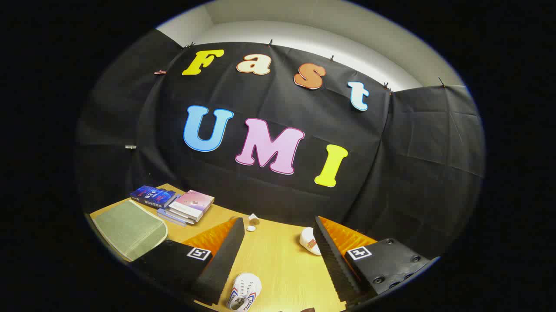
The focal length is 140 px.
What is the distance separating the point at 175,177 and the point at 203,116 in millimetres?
570

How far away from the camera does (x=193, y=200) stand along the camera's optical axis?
60.5cm

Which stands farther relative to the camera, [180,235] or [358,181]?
[358,181]

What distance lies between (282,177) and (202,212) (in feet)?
1.658

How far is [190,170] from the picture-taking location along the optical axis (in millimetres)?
838

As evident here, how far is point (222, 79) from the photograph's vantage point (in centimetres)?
74.7

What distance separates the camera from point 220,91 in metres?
0.759

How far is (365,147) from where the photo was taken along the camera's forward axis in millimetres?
840

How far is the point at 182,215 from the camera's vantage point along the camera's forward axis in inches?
18.92

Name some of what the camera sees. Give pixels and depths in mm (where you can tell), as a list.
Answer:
- small white shoe (244,292)
- dark blue book (153,196)
- wooden table (278,255): 469 mm
- greenish mat (129,227)

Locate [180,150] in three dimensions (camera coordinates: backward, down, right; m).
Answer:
(-0.813, -0.087, -0.700)

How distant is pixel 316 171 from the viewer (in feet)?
2.793

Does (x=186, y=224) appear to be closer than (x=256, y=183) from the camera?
Yes

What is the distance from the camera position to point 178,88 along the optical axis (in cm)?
73.2

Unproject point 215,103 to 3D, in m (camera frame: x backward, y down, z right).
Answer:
(-0.768, -0.426, -0.422)

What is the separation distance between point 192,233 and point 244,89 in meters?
0.949

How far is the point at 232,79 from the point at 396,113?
116.9 cm

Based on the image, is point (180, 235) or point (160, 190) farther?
point (160, 190)
